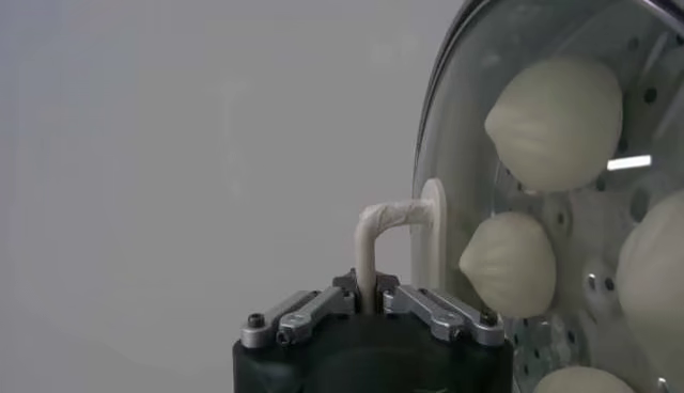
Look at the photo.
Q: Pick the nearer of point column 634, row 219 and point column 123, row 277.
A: Should be point column 634, row 219.
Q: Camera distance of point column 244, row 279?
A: The camera is 530 mm from point column 244, row 279.
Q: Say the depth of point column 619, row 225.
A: Looks like 182 mm.
